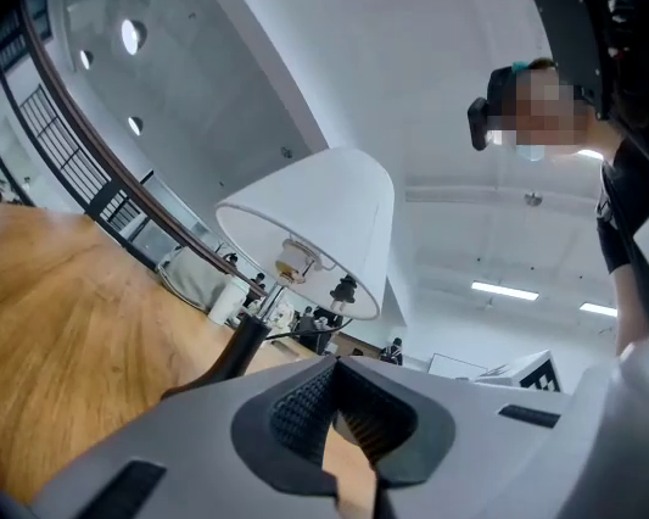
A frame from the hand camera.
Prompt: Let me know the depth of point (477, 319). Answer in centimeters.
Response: Maybe 349.7 cm.

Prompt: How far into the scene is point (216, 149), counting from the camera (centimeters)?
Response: Its depth is about 293.3 cm.

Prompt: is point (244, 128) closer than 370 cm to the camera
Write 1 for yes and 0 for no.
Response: 1

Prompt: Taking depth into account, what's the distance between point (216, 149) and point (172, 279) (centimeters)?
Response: Roughly 351.1 cm.

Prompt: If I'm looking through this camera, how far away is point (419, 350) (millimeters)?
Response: Looks like 3879 mm.

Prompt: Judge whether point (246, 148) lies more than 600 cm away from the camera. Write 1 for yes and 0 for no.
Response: 0

